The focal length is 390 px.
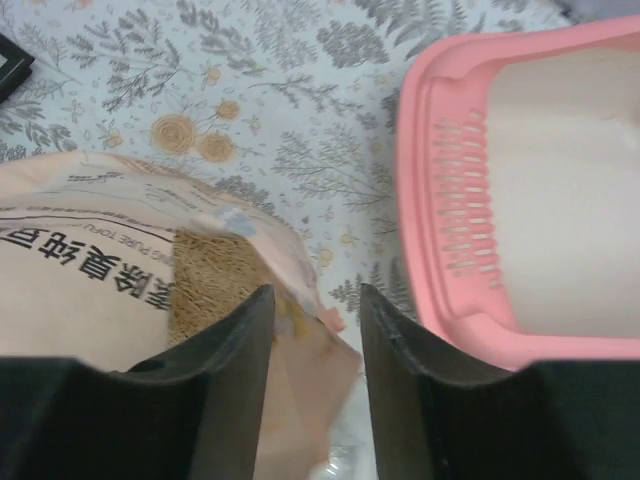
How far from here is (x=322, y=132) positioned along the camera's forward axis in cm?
37.9

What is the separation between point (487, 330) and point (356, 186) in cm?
17.7

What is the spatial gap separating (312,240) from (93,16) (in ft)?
0.97

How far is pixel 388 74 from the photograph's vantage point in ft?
1.30

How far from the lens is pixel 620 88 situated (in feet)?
1.27

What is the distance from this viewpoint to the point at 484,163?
306 mm

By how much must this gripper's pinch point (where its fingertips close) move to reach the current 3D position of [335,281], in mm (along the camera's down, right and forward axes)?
(15, 15, 213)

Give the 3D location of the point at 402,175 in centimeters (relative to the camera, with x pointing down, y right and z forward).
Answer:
(-5.2, 6.2, 29.6)

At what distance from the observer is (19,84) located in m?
0.34

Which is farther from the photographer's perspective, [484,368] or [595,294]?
[595,294]

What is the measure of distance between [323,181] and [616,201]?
0.31m

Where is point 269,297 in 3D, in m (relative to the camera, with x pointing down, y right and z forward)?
(0.018, -0.017, 0.135)

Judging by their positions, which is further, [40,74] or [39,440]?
[40,74]

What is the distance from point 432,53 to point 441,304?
199mm

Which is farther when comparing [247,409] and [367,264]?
[367,264]

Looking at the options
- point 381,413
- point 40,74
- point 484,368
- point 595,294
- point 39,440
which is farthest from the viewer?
point 595,294

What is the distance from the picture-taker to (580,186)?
1.340 feet

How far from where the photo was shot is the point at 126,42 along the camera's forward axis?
366 millimetres

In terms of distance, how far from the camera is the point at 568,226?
400mm

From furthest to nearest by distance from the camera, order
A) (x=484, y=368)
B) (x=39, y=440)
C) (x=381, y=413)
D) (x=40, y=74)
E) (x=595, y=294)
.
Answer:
(x=595, y=294) > (x=40, y=74) > (x=381, y=413) > (x=484, y=368) > (x=39, y=440)

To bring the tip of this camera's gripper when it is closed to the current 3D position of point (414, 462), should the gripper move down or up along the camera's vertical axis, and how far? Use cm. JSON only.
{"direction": "down", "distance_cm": 2.0}

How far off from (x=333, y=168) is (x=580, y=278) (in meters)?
0.27

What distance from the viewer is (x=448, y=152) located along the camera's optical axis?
0.29m

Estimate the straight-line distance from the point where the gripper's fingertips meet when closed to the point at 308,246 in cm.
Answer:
21.4

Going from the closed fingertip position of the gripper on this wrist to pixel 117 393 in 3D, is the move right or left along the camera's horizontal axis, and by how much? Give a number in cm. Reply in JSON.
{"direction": "left", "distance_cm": 2.1}

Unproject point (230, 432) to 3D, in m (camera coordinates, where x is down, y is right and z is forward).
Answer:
(0.038, -0.018, 0.079)

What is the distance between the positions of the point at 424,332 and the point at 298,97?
0.33m
